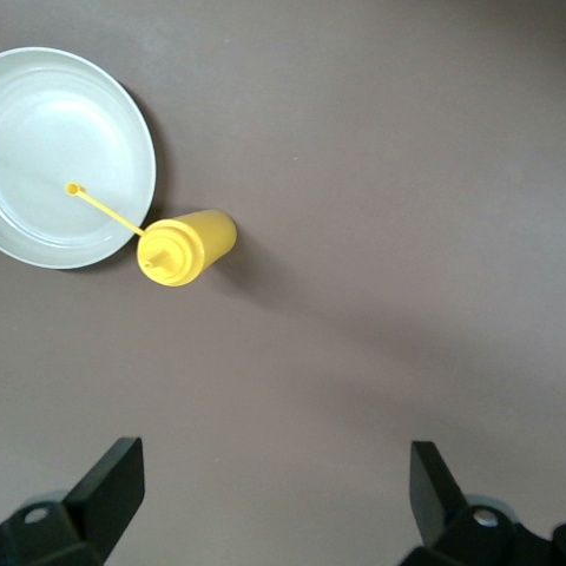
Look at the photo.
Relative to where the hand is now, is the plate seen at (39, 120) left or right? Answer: left
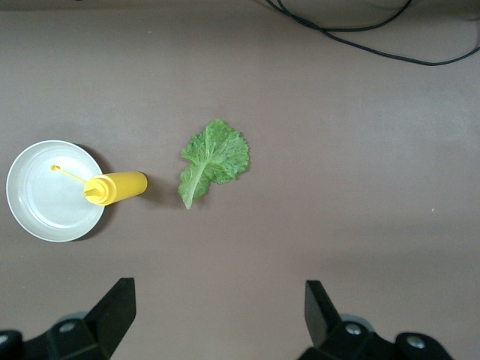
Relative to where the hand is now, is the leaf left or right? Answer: left
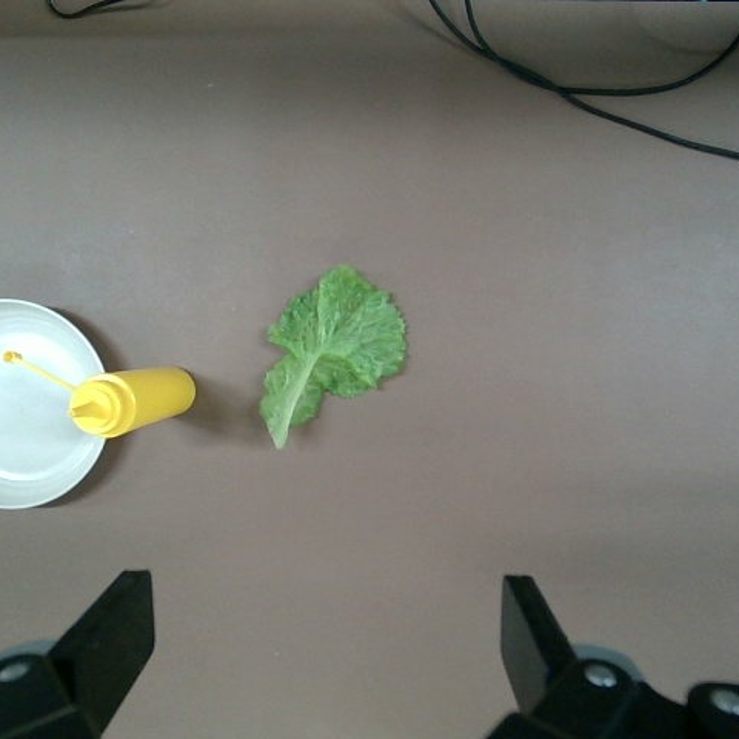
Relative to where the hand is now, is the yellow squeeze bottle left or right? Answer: left
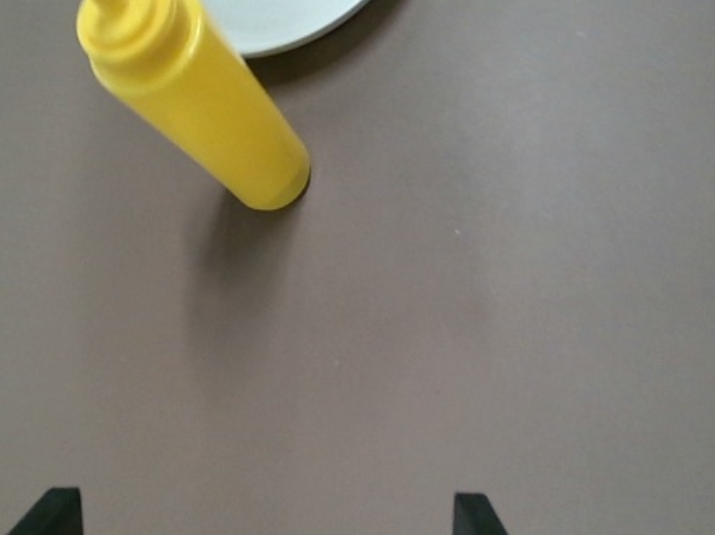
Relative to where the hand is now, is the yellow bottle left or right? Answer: left
